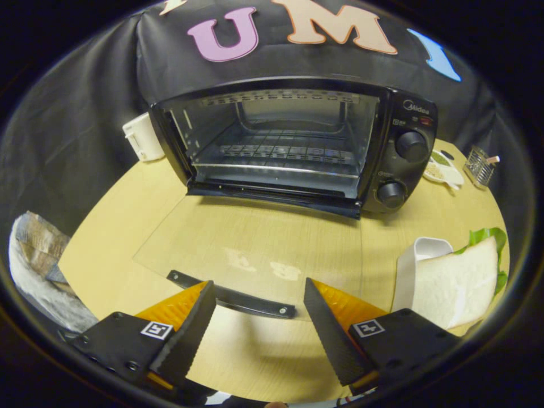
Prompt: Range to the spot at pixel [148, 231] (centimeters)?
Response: 27.4 centimeters

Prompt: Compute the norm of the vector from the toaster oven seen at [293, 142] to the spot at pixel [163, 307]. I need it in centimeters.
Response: 35.0 centimeters

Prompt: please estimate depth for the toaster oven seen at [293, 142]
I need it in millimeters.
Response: 341 millimeters

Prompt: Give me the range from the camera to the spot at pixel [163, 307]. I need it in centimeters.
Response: 8.3 centimeters

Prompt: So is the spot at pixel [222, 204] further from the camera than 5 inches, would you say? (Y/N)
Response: Y

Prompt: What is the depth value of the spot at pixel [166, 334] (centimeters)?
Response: 5.3 centimeters

